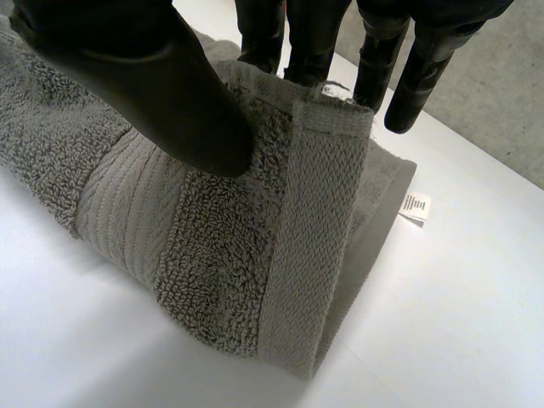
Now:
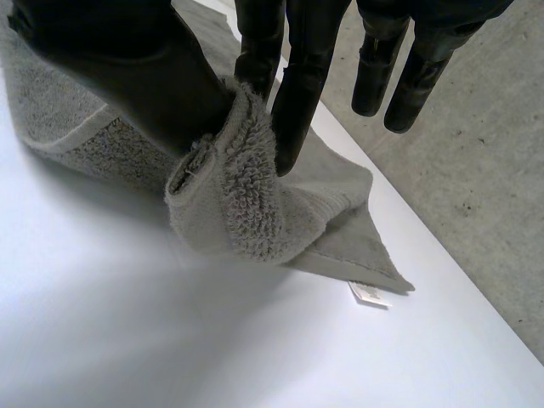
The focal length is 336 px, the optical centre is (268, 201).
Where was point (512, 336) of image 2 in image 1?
[503, 168]
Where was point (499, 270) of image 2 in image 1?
[479, 113]
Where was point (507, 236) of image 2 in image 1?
[479, 77]
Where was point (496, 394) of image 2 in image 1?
[492, 210]
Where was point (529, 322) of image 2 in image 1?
[517, 151]
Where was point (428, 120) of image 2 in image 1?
out of view
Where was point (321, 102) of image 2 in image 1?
hidden
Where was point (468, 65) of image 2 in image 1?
out of view
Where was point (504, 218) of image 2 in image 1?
[473, 59]
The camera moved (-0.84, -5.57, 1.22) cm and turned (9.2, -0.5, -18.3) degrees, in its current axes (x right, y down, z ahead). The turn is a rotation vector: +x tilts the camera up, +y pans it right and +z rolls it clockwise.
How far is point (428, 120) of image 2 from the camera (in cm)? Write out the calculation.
Same point in image 1: out of view, so can't triangulate
Estimated depth: about 63.6 cm
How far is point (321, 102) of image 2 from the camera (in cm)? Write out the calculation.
Same point in image 1: hidden, so can't triangulate
Estimated depth: about 79.4 cm
